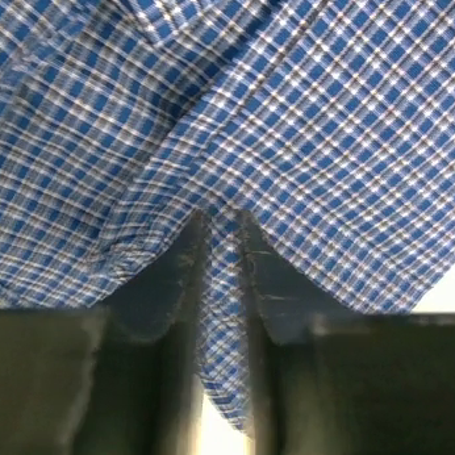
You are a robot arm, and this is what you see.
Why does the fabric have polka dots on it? It doesn't; it has a checked pattern.
distance camera the checked cloth @ (224,342)
I need it in centimetres. No need to be exact. Number only. 19
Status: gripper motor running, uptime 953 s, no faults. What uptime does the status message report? The reported uptime is 953 s.
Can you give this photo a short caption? Gripper over blue and white plaid fabric
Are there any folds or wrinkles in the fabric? Yes, there are.
